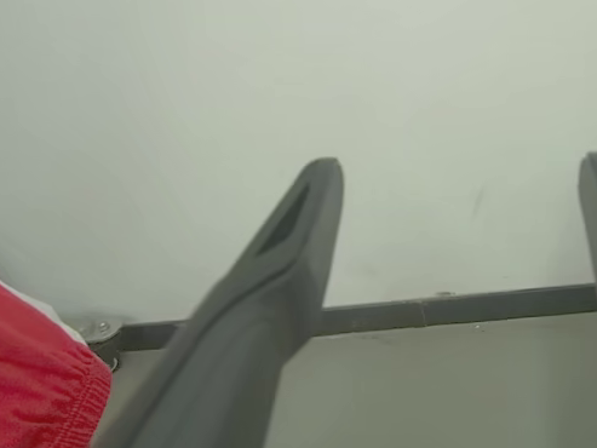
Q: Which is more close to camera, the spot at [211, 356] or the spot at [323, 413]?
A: The nearer one is the spot at [211, 356].
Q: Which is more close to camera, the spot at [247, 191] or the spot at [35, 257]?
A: The nearer one is the spot at [247, 191].
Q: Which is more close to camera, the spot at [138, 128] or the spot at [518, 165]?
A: The nearer one is the spot at [518, 165].
